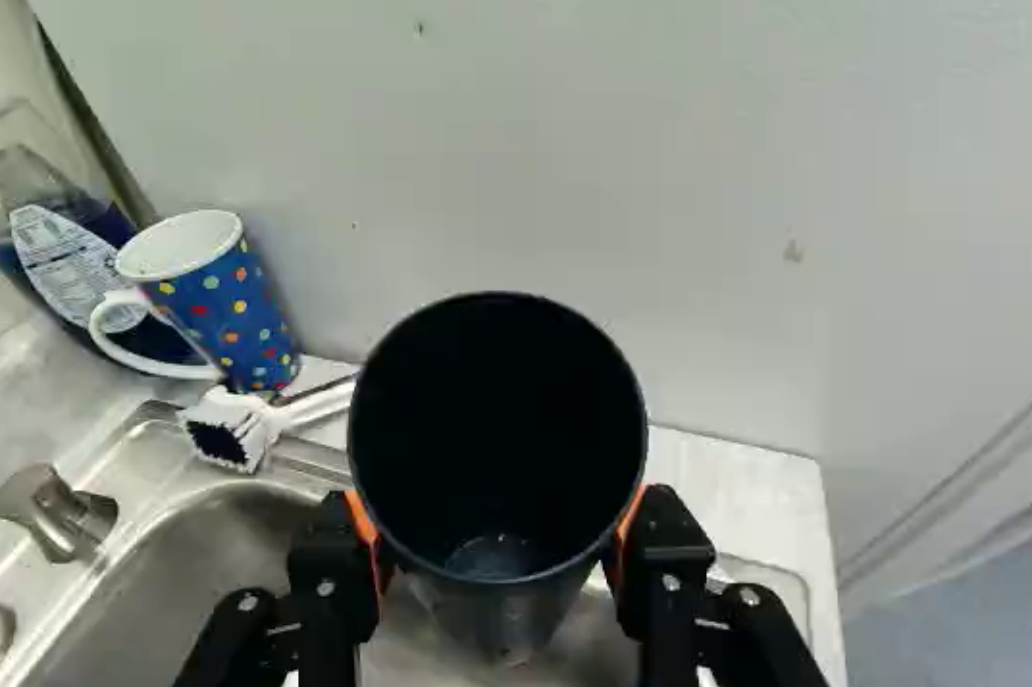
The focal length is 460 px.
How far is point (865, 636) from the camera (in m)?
1.017
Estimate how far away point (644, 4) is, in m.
0.190
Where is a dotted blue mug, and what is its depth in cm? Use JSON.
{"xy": [191, 266], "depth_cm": 31.3}
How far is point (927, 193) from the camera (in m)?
0.202
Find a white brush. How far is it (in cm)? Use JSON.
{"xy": [233, 430], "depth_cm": 33.8}
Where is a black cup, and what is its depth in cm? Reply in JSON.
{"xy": [499, 420], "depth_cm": 19.0}
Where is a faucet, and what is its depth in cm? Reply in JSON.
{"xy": [33, 507], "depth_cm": 28.0}
